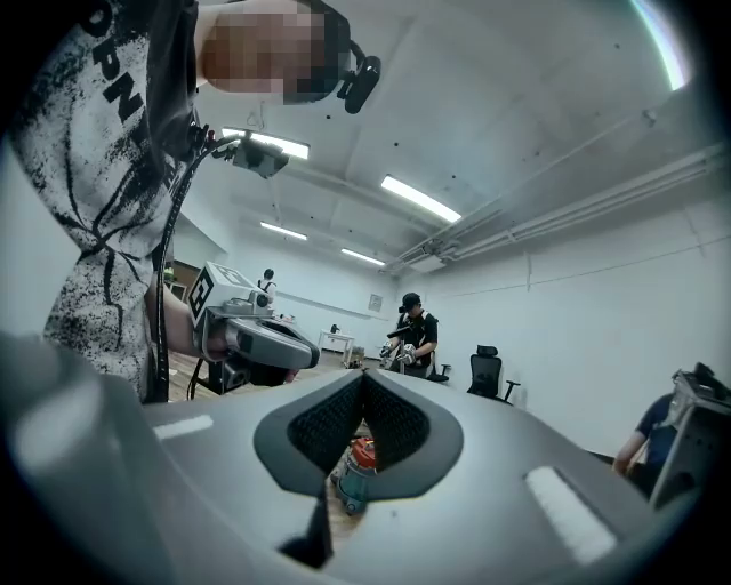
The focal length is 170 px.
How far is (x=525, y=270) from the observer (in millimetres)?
2379

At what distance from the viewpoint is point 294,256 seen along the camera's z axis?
6084 millimetres

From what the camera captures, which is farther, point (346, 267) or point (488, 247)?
point (346, 267)

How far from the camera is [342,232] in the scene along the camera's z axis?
17.228 ft

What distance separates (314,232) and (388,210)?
2.66 m

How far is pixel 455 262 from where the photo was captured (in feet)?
14.36

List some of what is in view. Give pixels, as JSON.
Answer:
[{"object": "vacuum cleaner", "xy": [356, 469]}]

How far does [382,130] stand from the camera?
2.15 m

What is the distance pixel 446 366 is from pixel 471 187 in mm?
3745

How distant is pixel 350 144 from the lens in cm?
250.1

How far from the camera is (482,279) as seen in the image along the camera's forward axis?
3.33 meters

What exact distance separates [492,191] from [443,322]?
3.18 m

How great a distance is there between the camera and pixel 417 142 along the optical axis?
2.21 m

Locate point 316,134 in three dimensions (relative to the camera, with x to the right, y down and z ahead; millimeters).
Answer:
(-910, -2729, 2350)

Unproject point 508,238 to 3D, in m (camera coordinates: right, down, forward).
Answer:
(2.363, -0.844, 2.343)

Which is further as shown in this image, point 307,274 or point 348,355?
point 307,274

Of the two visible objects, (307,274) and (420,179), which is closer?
(420,179)

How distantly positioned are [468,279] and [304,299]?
5.39 meters
